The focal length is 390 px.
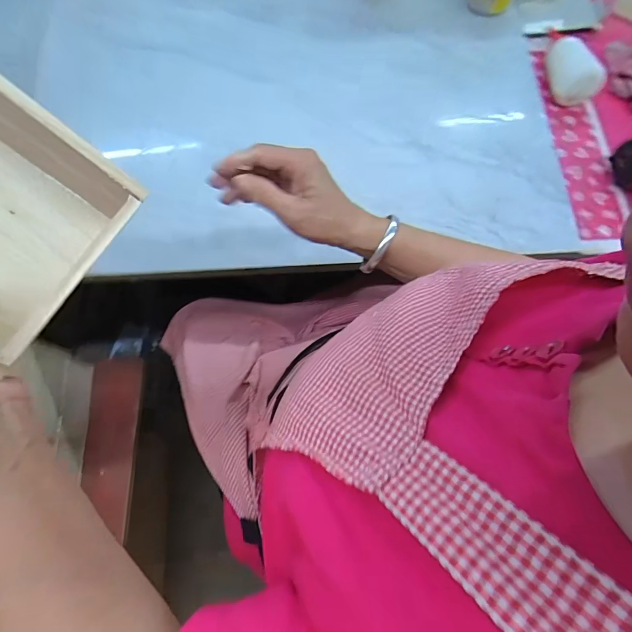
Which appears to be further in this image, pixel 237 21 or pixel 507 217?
pixel 237 21

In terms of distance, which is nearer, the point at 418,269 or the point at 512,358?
the point at 512,358

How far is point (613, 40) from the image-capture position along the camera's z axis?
670 mm

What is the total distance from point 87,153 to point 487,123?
22.77 inches

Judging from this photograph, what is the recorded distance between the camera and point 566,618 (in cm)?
11.2

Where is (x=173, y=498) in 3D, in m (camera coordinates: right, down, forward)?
(-0.365, 0.468, 1.005)

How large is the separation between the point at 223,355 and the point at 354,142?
37.2 centimetres

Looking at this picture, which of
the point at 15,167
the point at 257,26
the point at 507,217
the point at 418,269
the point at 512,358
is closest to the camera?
the point at 512,358

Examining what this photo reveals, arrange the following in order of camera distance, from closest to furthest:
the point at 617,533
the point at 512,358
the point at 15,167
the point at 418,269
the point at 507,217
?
the point at 617,533 < the point at 512,358 < the point at 15,167 < the point at 418,269 < the point at 507,217

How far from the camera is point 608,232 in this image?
549 millimetres

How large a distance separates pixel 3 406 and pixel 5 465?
0.031m

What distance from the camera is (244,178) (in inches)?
13.96

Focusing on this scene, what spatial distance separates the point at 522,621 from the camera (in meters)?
0.112

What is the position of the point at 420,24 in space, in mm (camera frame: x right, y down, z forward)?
(171, -478, 642)

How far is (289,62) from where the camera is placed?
2.068 feet

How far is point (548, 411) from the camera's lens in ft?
0.508

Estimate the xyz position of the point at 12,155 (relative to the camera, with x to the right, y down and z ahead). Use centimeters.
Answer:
(-21.9, -11.5, 28.2)

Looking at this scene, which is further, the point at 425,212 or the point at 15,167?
the point at 425,212

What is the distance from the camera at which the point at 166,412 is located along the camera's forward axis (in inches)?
40.69

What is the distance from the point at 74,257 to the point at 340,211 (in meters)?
0.221

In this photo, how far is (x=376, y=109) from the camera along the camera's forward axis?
601 mm

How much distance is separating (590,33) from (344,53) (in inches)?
17.14

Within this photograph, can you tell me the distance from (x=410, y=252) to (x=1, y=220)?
1.098 ft
